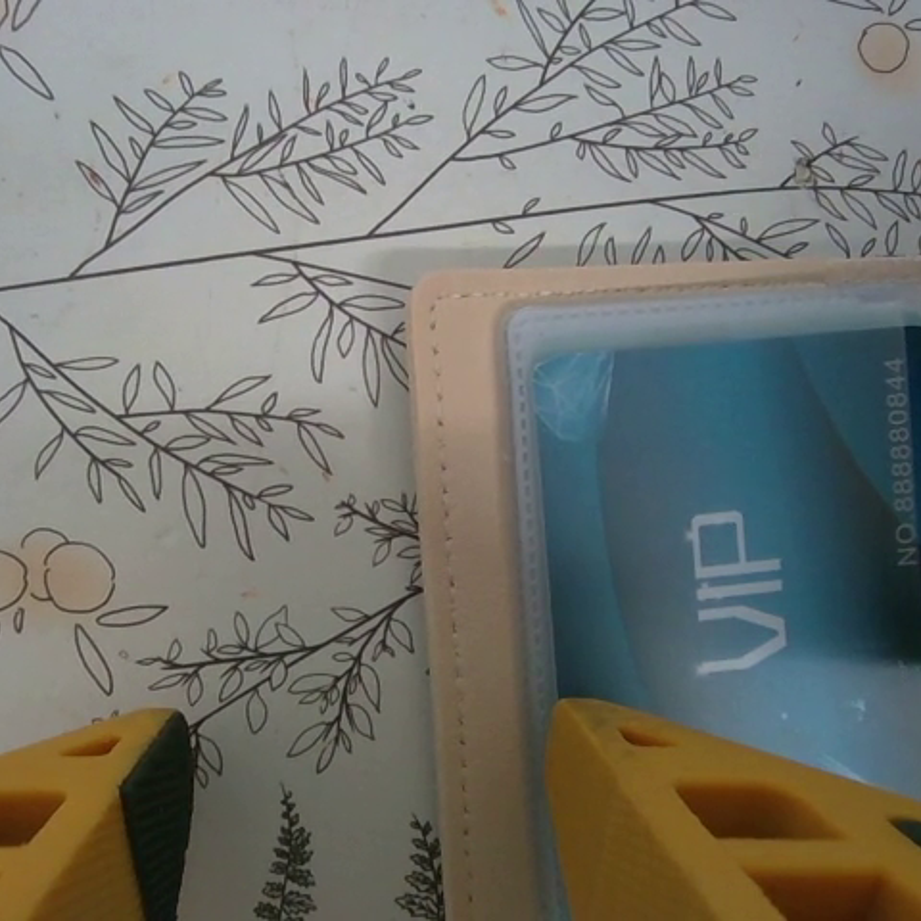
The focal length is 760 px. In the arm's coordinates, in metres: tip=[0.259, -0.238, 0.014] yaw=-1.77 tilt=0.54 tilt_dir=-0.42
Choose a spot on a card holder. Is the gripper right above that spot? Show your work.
Card holder: pixel (461, 574)
Going straight down, the gripper lands at: (360, 726)
Offset right in the picture ~ 0.012 m
Offset up in the picture ~ 0.020 m
Picture right, in the arm's axes = (cos(yaw), sin(yaw)) = (cos(-1.77), sin(-1.77)) = (-0.198, -0.980)
Picture up, in the arm's axes = (-sin(yaw), cos(yaw)) = (0.980, -0.198)
Move = offset right * picture right + offset up * picture up = 0.012 * (-0.198, -0.980) + 0.020 * (0.980, -0.198) = (0.017, -0.016) m
New position = tip + move = (0.259, -0.238) + (0.017, -0.016) = (0.276, -0.254) m
Distance to move = sqrt(0.017**2 + (-0.016)**2) = 0.023 m
Lined up (within 0.02 m)? 0.023 >= 0.02, so no
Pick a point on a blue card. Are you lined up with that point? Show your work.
Blue card: pixel (745, 517)
Going straight down, the gripper lands at: (360, 726)
Offset right in the picture ~ 0.050 m
Offset up in the picture ~ 0.027 m
Picture right, in the arm's axes = (cos(yaw), sin(yaw)) = (cos(-1.77), sin(-1.77)) = (-0.198, -0.980)
Picture up, in the arm's axes = (-sin(yaw), cos(yaw)) = (0.980, -0.198)
Move = offset right * picture right + offset up * picture up = 0.050 * (-0.198, -0.980) + 0.027 * (0.980, -0.198) = (0.017, -0.054) m
New position = tip + move = (0.259, -0.238) + (0.017, -0.054) = (0.276, -0.292) m
Distance to move = sqrt(0.017**2 + (-0.054)**2) = 0.057 m
Lined up (within 0.02 m)? 0.057 >= 0.02, so no
